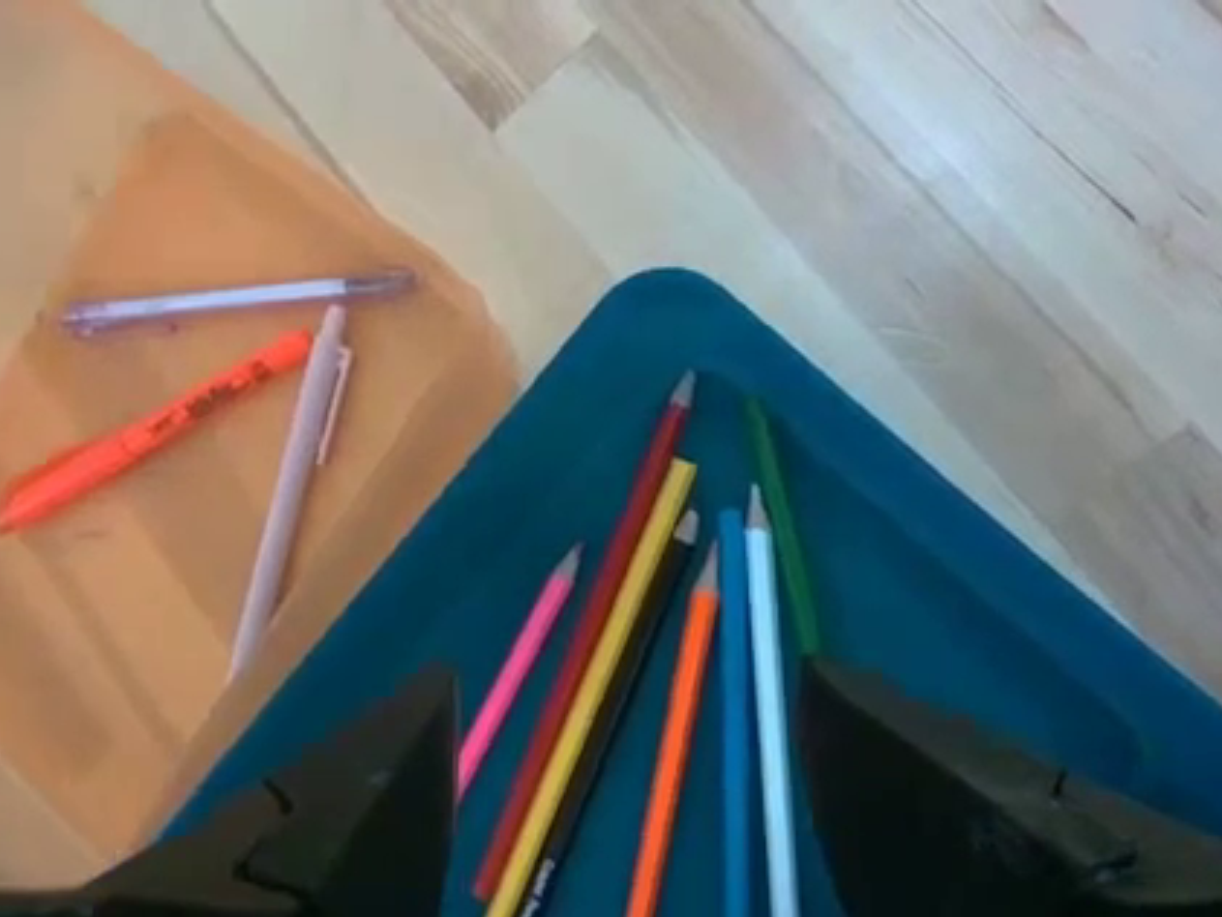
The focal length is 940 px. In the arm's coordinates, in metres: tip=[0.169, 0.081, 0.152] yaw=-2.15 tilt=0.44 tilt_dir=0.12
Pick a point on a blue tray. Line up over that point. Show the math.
Blue tray: at (950, 610)
Going straight down, the gripper lands at: (739, 579)
Offset right in the picture: about 0.057 m
Offset up in the picture: about -0.008 m
Picture right, in the arm's axes = (cos(yaw), sin(yaw)) = (cos(-2.15), sin(-2.15)) = (-0.547, -0.837)
Picture up, in the arm's axes = (-sin(yaw), cos(yaw)) = (0.837, -0.547)
Move = offset right * picture right + offset up * picture up = 0.057 * (-0.547, -0.837) + (-0.008) * (0.837, -0.547) = (-0.038, -0.043) m
Target = tip + move = (0.169, 0.081) + (-0.038, -0.043) = (0.131, 0.038) m
Length of the move = sqrt((-0.038)^2 + (-0.043)^2) = 0.057 m
Already lined up (within 0.02 m)? 0.057 >= 0.02, so no
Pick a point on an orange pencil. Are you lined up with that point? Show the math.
Orange pencil: at (692, 657)
Going straight down, the gripper lands at: (739, 579)
Offset right in the picture: about -0.013 m
Offset up in the picture: about -0.023 m
Picture right, in the arm's axes = (cos(yaw), sin(yaw)) = (cos(-2.15), sin(-2.15)) = (-0.547, -0.837)
Picture up, in the arm's axes = (-sin(yaw), cos(yaw)) = (0.837, -0.547)
Move = offset right * picture right + offset up * picture up = -0.013 * (-0.547, -0.837) + (-0.023) * (0.837, -0.547) = (-0.012, 0.023) m
Target = tip + move = (0.169, 0.081) + (-0.012, 0.023) = (0.157, 0.104) m
Length of the move = sqrt((-0.012)^2 + 0.023^2) = 0.026 m
Lined up (within 0.02 m)? 0.026 >= 0.02, so no
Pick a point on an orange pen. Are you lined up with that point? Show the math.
Orange pen: at (91, 462)
Going straight down, the gripper lands at: (739, 579)
Offset right in the picture: about -0.220 m
Offset up in the picture: about 0.034 m
Picture right, in the arm's axes = (cos(yaw), sin(yaw)) = (cos(-2.15), sin(-2.15)) = (-0.547, -0.837)
Picture up, in the arm's axes = (-sin(yaw), cos(yaw)) = (0.837, -0.547)
Move = offset right * picture right + offset up * picture up = -0.220 * (-0.547, -0.837) + 0.034 * (0.837, -0.547) = (0.149, 0.166) m
Target = tip + move = (0.169, 0.081) + (0.149, 0.166) = (0.318, 0.247) m
Length of the move = sqrt(0.149^2 + 0.166^2) = 0.223 m
Lined up (within 0.02 m)? 0.223 >= 0.02, so no
